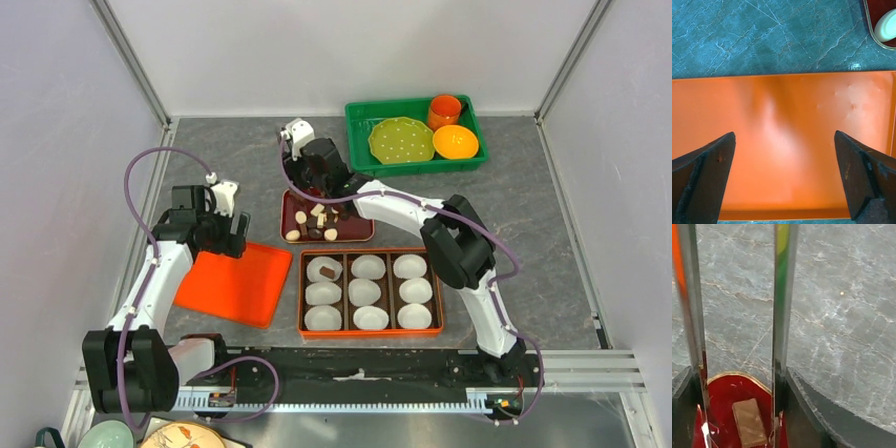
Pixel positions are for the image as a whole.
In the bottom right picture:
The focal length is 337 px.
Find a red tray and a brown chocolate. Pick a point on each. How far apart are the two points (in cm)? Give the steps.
Red tray: pixel (729, 390), depth: about 26.6 cm
Brown chocolate: pixel (750, 423), depth: about 25.3 cm
Offset across the image: about 2.8 cm
Depth offset = 26.6 - 25.3 = 1.3 cm
Straight-line distance = sqrt(offset across the image^2 + depth offset^2) = sqrt(2.8^2 + 1.3^2) = 3.1 cm
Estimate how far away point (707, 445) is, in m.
0.254
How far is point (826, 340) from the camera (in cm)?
29.1
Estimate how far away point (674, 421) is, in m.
0.094
